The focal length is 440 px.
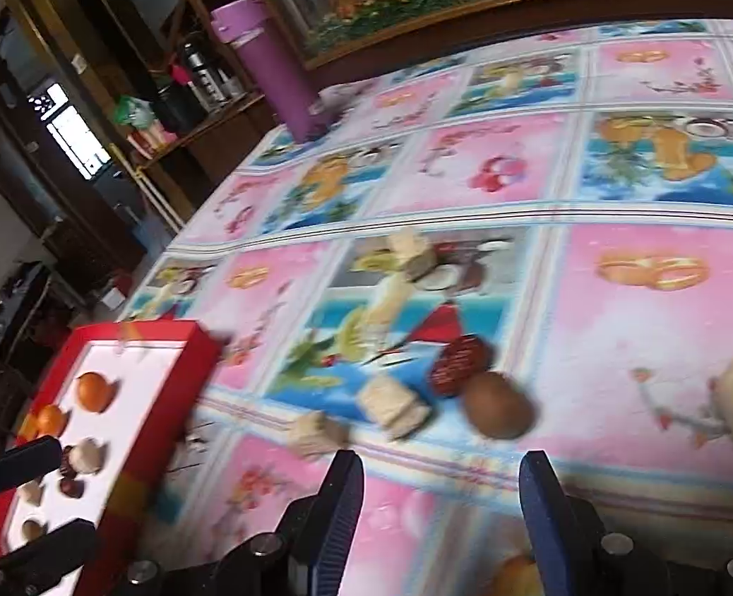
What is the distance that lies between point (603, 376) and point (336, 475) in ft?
0.355

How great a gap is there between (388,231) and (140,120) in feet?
6.349

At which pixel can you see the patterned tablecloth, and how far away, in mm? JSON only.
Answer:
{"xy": [691, 323], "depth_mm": 138}

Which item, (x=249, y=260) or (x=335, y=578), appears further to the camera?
(x=249, y=260)

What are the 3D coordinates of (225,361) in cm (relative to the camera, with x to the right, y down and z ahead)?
(-9.6, 4.0, 28.0)

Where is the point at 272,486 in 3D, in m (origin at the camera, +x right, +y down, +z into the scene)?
(-0.047, 0.087, 0.189)

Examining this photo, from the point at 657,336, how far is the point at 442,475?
4.03 inches

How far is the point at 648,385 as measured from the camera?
13.3 centimetres

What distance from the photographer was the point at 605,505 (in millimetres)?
114

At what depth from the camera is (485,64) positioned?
435 mm

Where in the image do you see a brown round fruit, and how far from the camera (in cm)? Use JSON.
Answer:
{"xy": [501, 413], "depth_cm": 14.1}

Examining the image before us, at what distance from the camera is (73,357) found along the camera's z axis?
40.3 cm

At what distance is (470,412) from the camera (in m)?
0.149

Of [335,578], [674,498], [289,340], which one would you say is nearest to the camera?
[335,578]

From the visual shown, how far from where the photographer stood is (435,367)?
0.176m

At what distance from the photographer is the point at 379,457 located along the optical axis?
0.565ft

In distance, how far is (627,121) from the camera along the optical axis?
0.834 ft

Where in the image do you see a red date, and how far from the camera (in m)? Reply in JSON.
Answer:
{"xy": [460, 361], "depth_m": 0.170}

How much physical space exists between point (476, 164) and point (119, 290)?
3458 millimetres

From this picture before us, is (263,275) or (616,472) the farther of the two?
(263,275)
